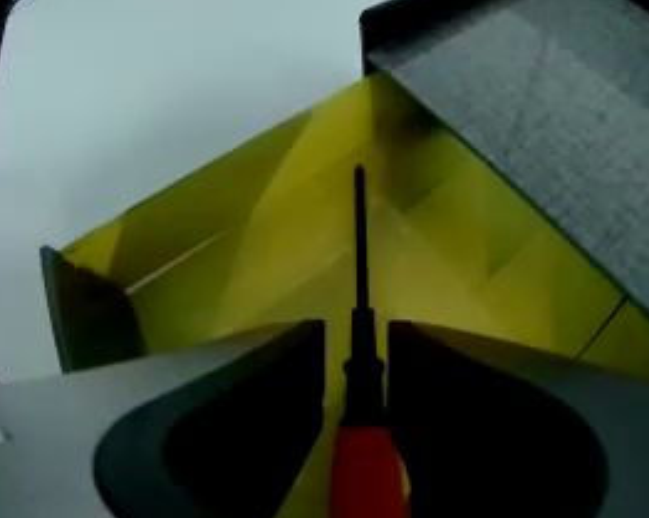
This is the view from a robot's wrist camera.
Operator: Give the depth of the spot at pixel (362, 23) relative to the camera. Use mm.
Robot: Approximately 122 mm.
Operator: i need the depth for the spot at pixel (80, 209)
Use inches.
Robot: Approximately 8.0 in.
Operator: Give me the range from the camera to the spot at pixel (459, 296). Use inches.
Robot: Approximately 6.2 in.
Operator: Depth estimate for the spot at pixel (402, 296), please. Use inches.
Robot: Approximately 6.4 in.
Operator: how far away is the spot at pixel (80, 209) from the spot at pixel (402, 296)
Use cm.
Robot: Approximately 18.5 cm.
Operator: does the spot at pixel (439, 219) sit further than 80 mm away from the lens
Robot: Yes.
